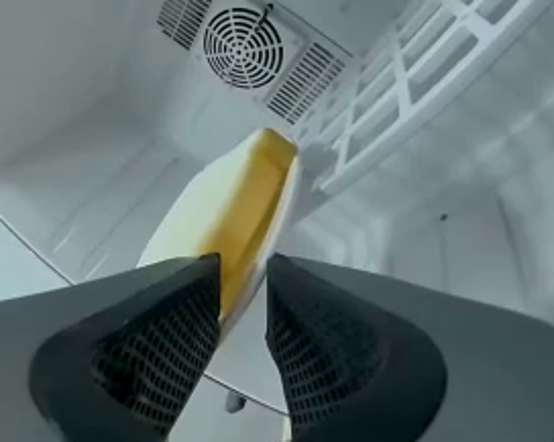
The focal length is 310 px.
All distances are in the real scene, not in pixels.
- What is the Euclidean distance between point (396, 249) and point (314, 19)?
- 24.7 cm
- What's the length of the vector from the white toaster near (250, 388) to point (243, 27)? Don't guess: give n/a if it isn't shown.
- n/a
- Where in the image do you see a fan grille, and how far from the camera (in centimetres)? Don't guess: give n/a if it isn't shown.
- (241, 41), 23.8 cm
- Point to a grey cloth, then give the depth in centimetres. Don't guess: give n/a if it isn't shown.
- n/a
